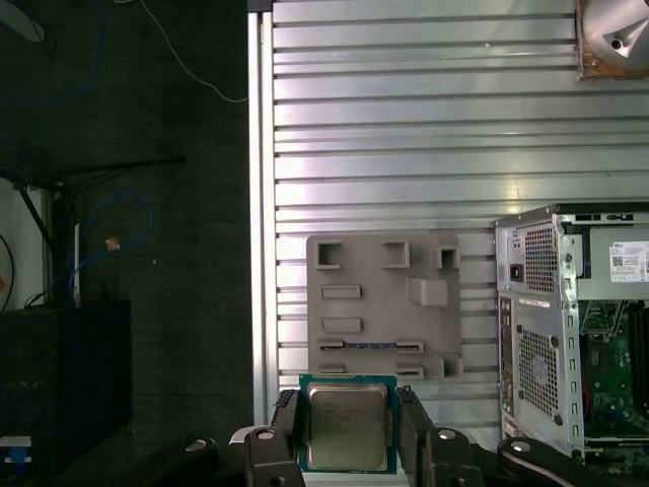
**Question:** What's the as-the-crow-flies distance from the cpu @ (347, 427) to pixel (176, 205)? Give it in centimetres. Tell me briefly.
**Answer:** Around 144.0 cm.

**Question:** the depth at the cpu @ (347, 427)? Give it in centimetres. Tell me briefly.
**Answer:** Approximately 14.7 cm.

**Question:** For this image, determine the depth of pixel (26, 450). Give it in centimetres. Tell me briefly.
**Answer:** Close to 107.2 cm.

